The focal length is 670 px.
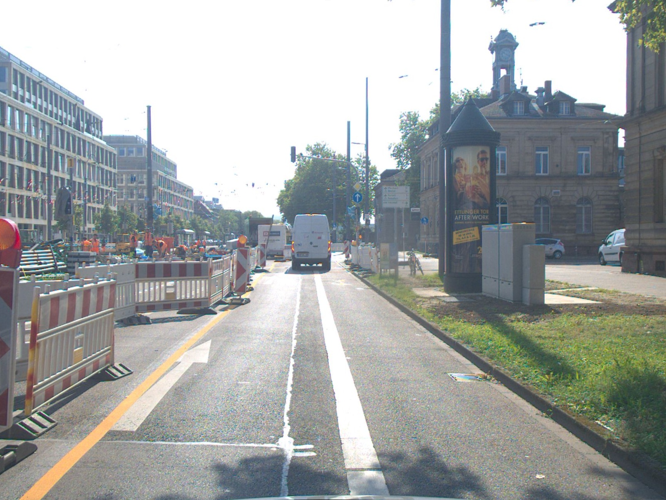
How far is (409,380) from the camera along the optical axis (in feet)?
24.6

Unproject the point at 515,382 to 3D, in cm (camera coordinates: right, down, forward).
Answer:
(201, 139, 744)

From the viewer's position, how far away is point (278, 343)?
1005 centimetres

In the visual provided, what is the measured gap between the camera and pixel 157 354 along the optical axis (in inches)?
345

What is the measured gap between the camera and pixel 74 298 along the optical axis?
608 cm

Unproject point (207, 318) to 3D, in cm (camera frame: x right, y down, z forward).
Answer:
(-241, 126, 1288)

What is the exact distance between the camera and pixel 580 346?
859 centimetres

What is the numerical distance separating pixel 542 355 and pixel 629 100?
20.4 metres

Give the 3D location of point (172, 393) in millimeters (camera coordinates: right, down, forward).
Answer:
(-1556, 1329, 6500)

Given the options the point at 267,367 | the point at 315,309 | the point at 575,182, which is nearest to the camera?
the point at 267,367

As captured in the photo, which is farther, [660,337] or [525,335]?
[525,335]

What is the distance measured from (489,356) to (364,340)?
2.44 metres

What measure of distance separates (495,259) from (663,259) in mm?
10338

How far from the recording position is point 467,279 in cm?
1892

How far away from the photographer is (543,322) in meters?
11.1

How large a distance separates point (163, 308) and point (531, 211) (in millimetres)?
44427

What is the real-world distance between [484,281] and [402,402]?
10.9 metres

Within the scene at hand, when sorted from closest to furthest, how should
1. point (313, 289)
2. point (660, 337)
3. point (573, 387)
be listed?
point (573, 387) < point (660, 337) < point (313, 289)

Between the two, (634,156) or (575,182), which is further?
(575,182)

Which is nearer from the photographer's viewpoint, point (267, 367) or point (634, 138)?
point (267, 367)

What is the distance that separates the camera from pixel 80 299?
20.6 feet

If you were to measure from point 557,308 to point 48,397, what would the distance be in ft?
34.6

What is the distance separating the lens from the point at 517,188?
53.0 metres
